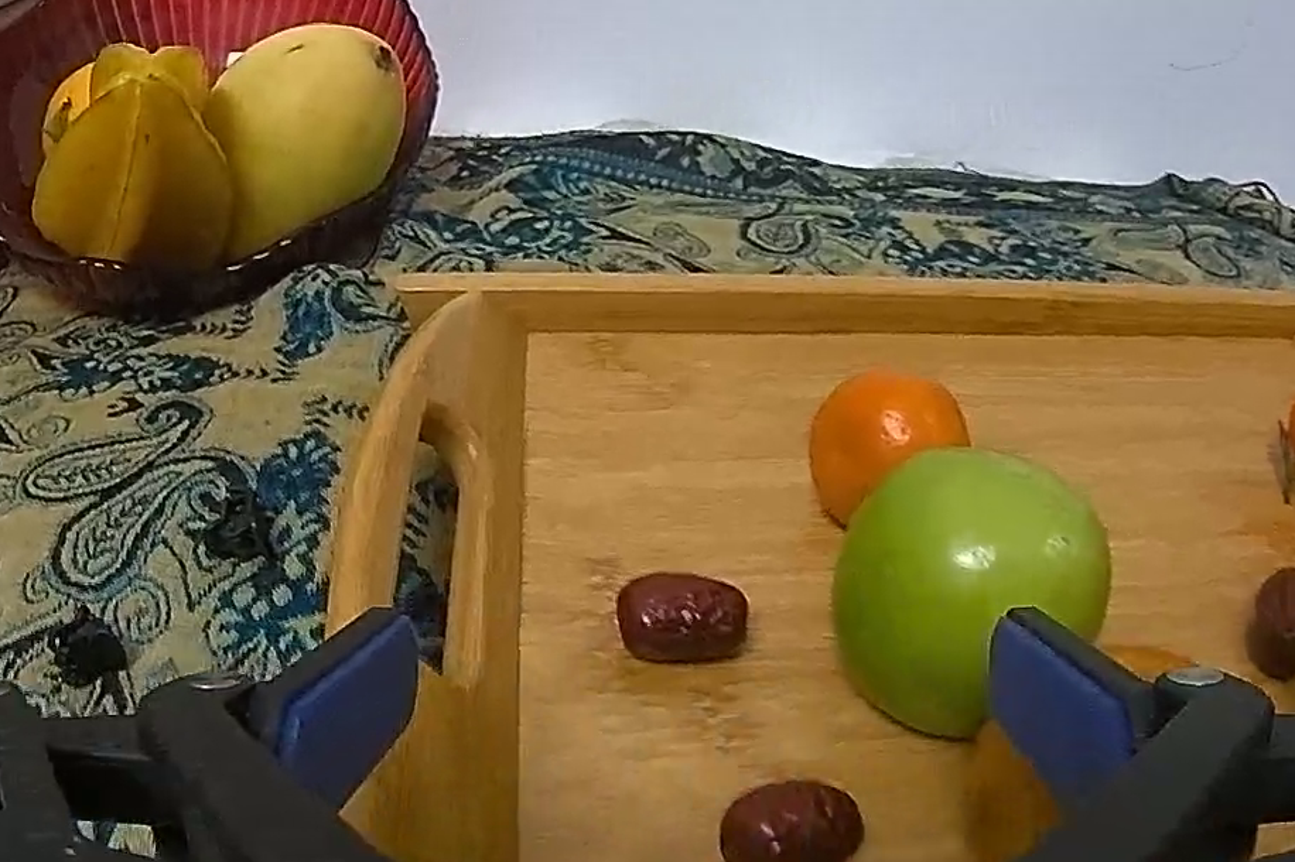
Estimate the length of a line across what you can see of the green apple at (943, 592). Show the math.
True span ~ 6.0 cm
Edges: (846, 672), (1073, 488)
Span in the image = sqrt((1073 - 846)**2 + (672 - 488)**2) = 292 px
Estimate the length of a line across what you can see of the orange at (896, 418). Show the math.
True span ~ 4.0 cm
Edges: (812, 473), (945, 387)
Span in the image = sqrt((945 - 812)**2 + (473 - 387)**2) = 158 px
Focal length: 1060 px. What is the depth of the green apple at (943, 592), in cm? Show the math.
Depth = focal length * true span / span in the image = 1060 * 6.0 / 292 = 21.8 cm
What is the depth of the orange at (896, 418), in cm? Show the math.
Depth = focal length * true span / span in the image = 1060 * 4.0 / 158 = 26.8 cm
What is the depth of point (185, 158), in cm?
33.9
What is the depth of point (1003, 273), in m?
0.449
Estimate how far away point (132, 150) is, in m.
0.323
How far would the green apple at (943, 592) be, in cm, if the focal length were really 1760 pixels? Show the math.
Depth = focal length * true span / span in the image = 1760 * 6.0 / 292 = 36.2 cm
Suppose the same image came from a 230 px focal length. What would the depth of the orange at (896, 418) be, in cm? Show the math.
Depth = focal length * true span / span in the image = 230 * 4.0 / 158 = 5.8 cm
